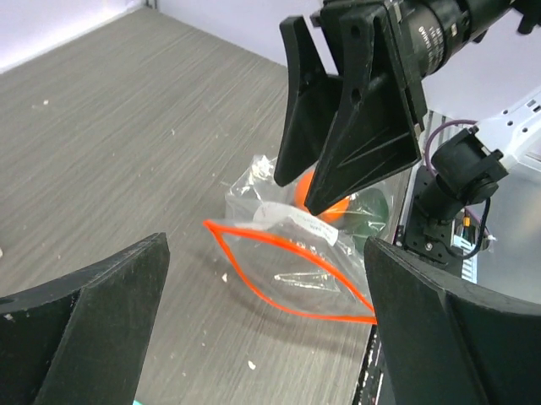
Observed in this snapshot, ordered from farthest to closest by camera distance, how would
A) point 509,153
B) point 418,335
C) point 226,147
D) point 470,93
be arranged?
point 470,93 > point 226,147 > point 509,153 > point 418,335

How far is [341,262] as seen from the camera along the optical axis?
1.224 feet

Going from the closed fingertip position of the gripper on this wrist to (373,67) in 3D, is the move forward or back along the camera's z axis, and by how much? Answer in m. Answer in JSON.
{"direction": "forward", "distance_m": 0.037}

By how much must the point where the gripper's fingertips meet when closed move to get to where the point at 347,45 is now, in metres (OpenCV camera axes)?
(0.045, -0.104, 0.031)

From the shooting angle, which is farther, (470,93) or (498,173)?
(470,93)

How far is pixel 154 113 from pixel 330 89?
0.410 meters

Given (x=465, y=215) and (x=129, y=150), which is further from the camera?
(x=465, y=215)

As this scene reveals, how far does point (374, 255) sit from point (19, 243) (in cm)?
42.5

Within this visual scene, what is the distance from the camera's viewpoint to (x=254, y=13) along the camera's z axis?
2.473 ft

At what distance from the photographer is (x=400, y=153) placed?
0.716 ft

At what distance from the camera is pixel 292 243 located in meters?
0.332

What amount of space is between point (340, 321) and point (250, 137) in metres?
0.338

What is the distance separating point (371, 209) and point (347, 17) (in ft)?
1.149

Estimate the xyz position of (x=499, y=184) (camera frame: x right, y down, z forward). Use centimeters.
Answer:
(44.4, -3.8, 63.8)

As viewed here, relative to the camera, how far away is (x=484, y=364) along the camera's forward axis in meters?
0.066

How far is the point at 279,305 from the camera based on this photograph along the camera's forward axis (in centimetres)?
39.8

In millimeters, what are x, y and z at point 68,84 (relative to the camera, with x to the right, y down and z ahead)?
(-354, -208, 573)

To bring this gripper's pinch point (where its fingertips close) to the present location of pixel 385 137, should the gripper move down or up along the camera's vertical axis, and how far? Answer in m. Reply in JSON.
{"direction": "up", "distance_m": 0.059}

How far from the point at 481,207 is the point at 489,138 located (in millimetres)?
201

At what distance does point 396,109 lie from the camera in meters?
0.198

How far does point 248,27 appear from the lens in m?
0.781

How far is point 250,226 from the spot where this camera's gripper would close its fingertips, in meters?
0.220

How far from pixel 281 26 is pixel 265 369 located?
332 mm

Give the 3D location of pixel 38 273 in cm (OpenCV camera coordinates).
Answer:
(-26.4, 8.0, 37.3)

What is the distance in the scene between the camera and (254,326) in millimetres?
384

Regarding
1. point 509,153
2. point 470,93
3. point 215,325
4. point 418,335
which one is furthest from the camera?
point 470,93
